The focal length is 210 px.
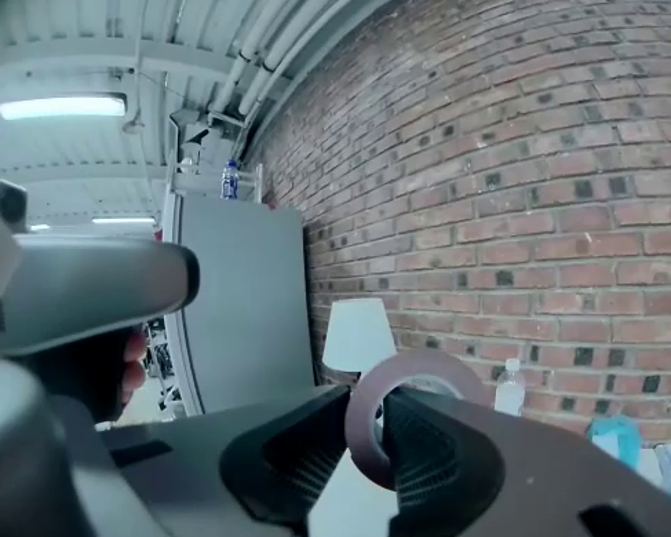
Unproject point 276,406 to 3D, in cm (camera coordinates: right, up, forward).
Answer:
(-2.5, -5.4, 7.2)

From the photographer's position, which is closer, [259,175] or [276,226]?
[276,226]

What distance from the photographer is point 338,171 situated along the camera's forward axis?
0.85 meters

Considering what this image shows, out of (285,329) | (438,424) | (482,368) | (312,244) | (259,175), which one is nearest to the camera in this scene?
(438,424)

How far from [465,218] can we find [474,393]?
0.48 metres

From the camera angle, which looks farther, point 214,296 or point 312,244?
point 312,244

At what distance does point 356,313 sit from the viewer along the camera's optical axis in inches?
20.74

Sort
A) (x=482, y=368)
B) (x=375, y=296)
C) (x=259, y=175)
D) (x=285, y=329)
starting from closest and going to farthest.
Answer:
1. (x=482, y=368)
2. (x=375, y=296)
3. (x=285, y=329)
4. (x=259, y=175)

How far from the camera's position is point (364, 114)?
2.369 feet

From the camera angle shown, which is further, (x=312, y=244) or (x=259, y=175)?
(x=259, y=175)

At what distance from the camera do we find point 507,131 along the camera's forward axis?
0.34 m

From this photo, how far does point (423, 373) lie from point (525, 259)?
0.45 metres

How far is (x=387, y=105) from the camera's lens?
0.63 m

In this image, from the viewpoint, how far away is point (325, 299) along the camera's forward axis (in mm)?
929

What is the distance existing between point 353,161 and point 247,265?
0.57m

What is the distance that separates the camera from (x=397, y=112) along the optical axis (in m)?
0.60

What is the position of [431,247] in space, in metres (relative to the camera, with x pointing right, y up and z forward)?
(0.260, 0.062, 0.525)

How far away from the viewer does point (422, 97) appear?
0.52m

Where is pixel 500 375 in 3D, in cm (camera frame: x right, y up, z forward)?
(36.1, -23.7, 33.6)

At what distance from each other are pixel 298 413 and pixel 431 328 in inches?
21.60

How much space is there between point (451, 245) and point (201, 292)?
0.79 metres

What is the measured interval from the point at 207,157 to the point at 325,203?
1983 millimetres

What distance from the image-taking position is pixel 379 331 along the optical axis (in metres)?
0.51
